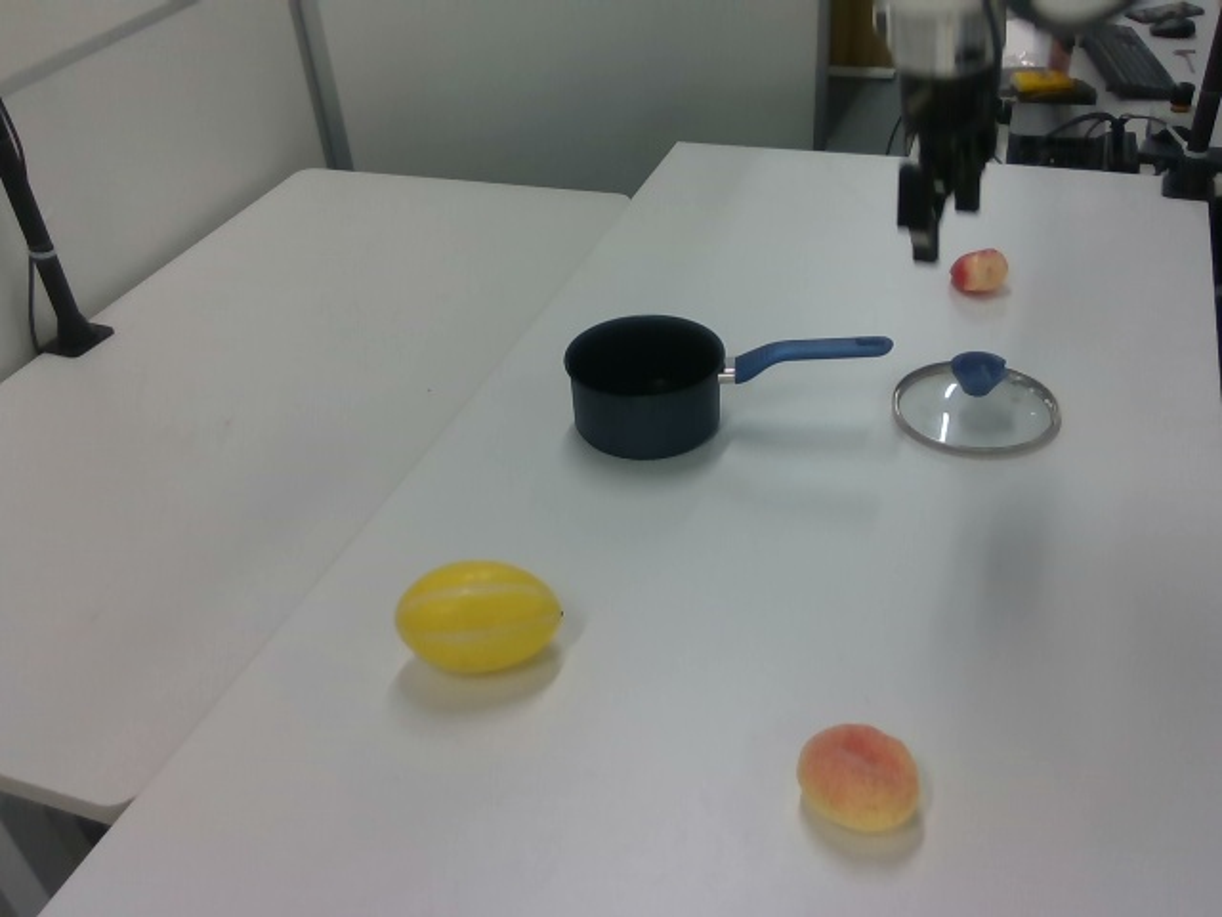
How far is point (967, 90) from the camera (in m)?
0.915
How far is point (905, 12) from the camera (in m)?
0.888
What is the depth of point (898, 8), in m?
0.894
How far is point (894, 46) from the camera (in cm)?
92.2
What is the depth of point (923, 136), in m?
0.948
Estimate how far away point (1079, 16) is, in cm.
77.7
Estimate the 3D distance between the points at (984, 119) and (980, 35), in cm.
7.5
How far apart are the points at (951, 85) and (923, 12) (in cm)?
6.4
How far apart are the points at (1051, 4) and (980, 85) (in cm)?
14.7
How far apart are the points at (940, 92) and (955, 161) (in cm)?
6.7
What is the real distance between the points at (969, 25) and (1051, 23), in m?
0.090
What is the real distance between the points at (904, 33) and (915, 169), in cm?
10.4
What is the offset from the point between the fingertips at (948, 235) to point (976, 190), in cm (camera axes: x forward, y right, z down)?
0.5, 2.7, -4.2
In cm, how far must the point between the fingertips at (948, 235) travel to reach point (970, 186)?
5.1
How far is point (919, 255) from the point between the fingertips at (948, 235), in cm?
5.6
